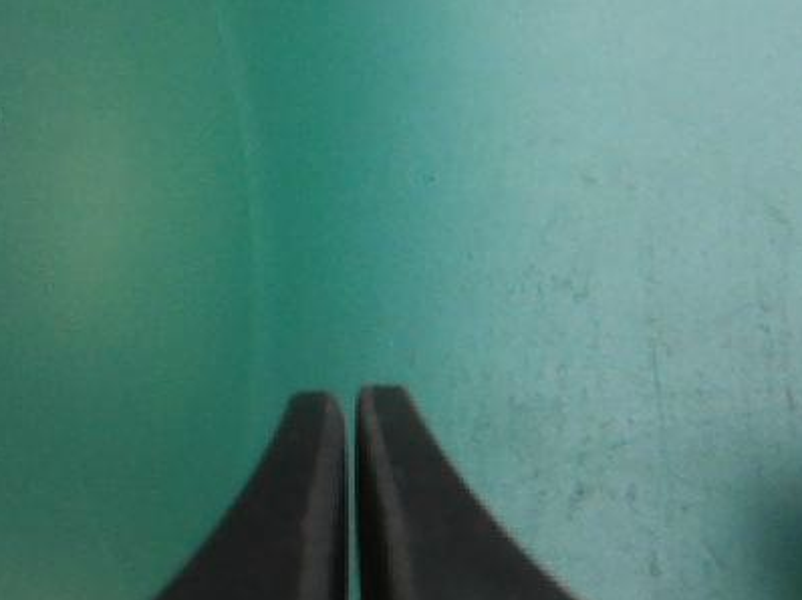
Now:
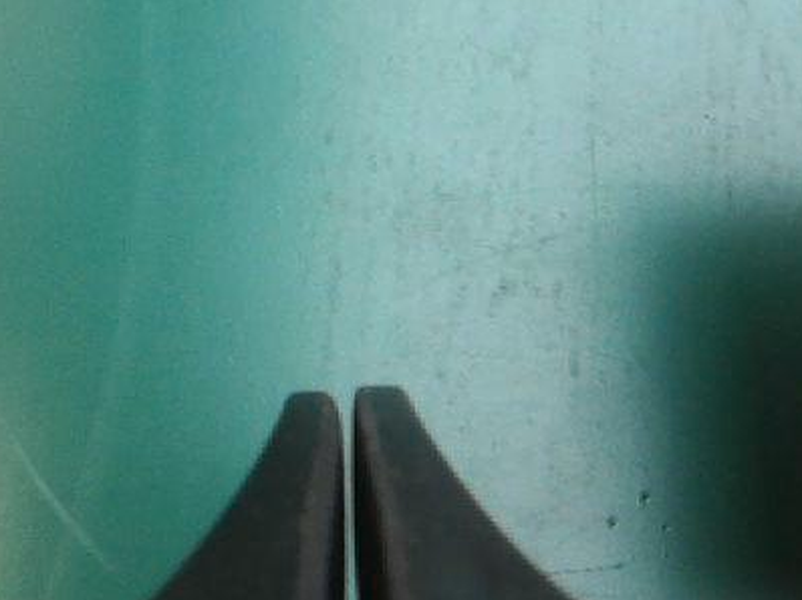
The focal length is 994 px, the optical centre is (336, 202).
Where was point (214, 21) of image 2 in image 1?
[311, 265]
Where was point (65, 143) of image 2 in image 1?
[189, 375]
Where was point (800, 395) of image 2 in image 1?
out of view
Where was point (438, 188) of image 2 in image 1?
[512, 400]
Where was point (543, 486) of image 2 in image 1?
out of view
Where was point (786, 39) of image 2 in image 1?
out of view
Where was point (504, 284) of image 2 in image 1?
[581, 489]
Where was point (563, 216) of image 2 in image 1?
[630, 422]
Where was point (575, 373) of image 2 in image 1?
[655, 574]
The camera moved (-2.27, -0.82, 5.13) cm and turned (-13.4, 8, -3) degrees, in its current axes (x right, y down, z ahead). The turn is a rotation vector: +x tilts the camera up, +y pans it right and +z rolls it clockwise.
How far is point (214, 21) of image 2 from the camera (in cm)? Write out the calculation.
In image 1: (311, 265)
Lens distortion: small
Without the rotation = (311, 265) rotated by (13.4, -8, 3) degrees = (172, 25)
Parallax in x = 172 - 214 = -42 px
Pixels from centre = 172 - 336 = -164 px
Depth = (focal length * move right - pixels from centre * move ahead) / parallax = (994 * (-2.27) - (-164) * 5.13) / (-42) = (-2256.38 - (-841.32)) / (-42) = -1415.06 / (-42) = 33.7 cm
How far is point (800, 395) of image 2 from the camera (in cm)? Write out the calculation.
In image 1: out of view, so can't triangulate
Depth by eye ≈ 31.8 cm
